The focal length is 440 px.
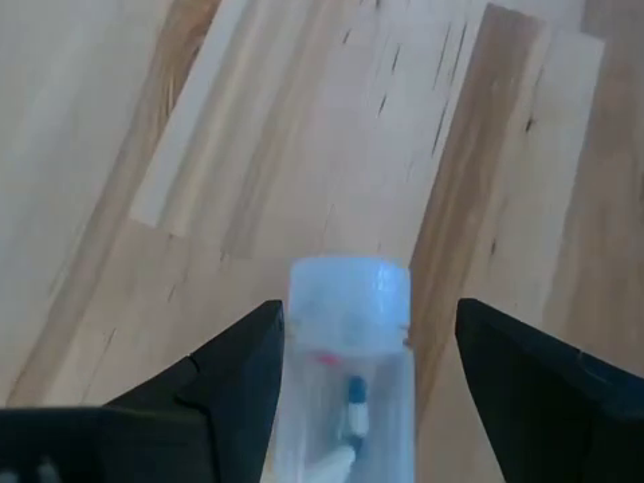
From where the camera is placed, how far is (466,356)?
9.8cm

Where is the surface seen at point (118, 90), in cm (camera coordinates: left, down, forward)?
(6.6, -4.9, 14.3)

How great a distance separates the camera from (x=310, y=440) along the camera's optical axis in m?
0.12

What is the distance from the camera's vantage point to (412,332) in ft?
0.42

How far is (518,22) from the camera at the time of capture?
0.15 metres

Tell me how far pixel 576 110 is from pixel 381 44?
0.227ft

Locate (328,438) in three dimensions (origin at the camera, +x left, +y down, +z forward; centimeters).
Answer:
(-0.2, 5.5, 12.1)

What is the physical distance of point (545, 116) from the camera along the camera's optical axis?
5.60 inches

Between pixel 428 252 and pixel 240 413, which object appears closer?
pixel 240 413

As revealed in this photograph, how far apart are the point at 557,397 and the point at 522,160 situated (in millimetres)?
95

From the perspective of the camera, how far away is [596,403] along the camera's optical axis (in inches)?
2.25

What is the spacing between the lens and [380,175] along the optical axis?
0.14m

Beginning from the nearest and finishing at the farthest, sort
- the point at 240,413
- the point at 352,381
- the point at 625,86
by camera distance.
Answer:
the point at 240,413 → the point at 352,381 → the point at 625,86

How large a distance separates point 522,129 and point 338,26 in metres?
0.07

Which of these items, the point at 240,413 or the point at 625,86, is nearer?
the point at 240,413

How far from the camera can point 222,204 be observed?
0.14 metres

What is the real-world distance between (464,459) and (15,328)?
0.445 feet

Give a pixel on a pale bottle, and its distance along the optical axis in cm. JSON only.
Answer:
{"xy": [348, 352], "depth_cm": 10.7}
